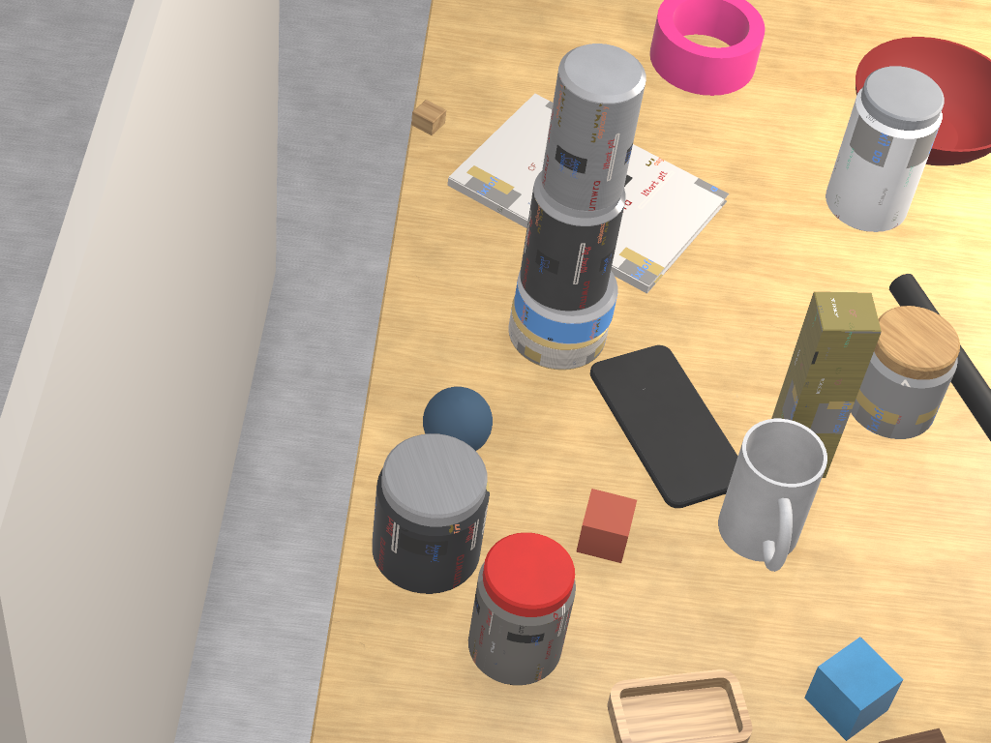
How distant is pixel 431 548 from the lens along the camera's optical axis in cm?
142.3

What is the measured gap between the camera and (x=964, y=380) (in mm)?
1643

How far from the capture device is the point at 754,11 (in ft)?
6.218

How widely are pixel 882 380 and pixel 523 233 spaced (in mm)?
360

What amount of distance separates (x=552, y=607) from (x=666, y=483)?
237mm

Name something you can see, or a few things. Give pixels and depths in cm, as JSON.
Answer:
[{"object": "phone", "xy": [667, 425], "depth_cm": 159.7}]

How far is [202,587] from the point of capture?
2147 millimetres

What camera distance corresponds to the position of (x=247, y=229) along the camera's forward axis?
214.3cm

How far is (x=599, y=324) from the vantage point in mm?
1598

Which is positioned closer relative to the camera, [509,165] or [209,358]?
[509,165]

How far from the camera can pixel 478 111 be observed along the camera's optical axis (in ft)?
6.015

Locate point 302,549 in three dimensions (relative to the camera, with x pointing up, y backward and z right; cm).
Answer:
(-20.8, -224.1, -22.6)

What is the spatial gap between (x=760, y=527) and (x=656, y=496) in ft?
0.332

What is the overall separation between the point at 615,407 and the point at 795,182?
34.8cm

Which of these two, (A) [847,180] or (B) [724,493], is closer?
(B) [724,493]

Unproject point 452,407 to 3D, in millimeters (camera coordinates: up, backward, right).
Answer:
(-29, -1527, -34)

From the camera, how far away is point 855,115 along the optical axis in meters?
1.706

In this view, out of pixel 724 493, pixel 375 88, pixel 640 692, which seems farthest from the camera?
pixel 375 88
